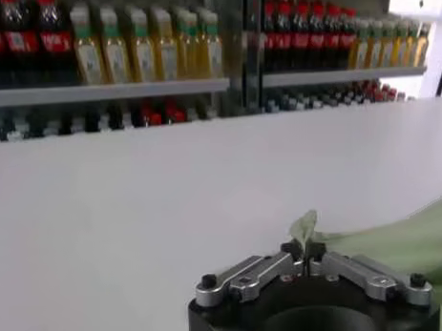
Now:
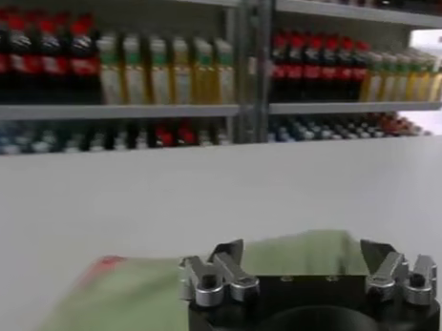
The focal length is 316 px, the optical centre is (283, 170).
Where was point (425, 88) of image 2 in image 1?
[409, 53]
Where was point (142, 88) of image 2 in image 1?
[125, 65]
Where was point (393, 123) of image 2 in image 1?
[378, 90]
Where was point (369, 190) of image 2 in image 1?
[399, 152]
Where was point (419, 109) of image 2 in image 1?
[403, 74]
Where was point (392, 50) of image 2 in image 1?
[375, 15]
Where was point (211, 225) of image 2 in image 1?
[260, 198]
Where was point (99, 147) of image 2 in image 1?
[81, 131]
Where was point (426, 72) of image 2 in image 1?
[409, 36]
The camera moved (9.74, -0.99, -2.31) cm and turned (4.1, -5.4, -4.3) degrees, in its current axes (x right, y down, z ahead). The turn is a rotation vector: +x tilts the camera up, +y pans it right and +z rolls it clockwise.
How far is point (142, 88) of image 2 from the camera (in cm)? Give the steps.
Match in image 1: (125, 65)
Lens distortion: small
Without the rotation = (125, 65) rotated by (-4.1, 5.4, 4.3) degrees = (170, 83)
Disparity in x = 170 - 142 = 28 px
Pixels from centre = 170 - 283 = -113 px
Depth = (focal length × move right - pixels from centre × move ahead) / disparity = (316 × 9.74 - (-113) × (-2.31)) / 28 = (3077.84 - 261.03) / 28 = 2816.81 / 28 = 100.6 cm
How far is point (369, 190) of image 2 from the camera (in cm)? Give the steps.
Match in image 1: (399, 152)
Lens distortion: small
Without the rotation = (399, 152) rotated by (-4.1, 5.4, 4.3) degrees = (434, 185)
Disparity in x = 434 - 369 = 65 px
Pixels from centre = 434 - 283 = 151 px
Depth = (focal length × move right - pixels from centre × move ahead) / disparity = (316 × 9.74 - 151 × (-2.31)) / 65 = (3077.84 - (-348.81)) / 65 = 3426.65 / 65 = 52.7 cm
